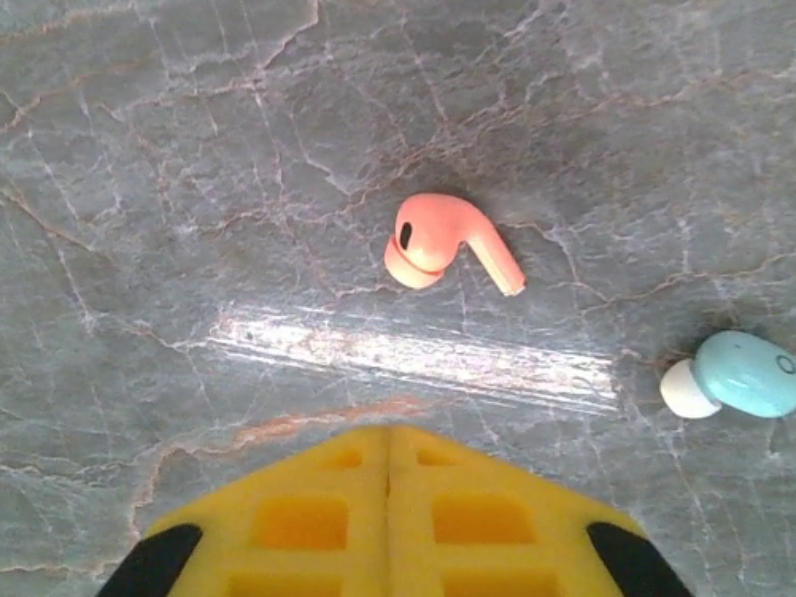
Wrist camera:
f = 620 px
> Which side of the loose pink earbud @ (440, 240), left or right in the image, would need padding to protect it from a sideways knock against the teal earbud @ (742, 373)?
right
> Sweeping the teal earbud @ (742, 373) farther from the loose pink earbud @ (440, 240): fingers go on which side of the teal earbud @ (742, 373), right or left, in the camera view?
left
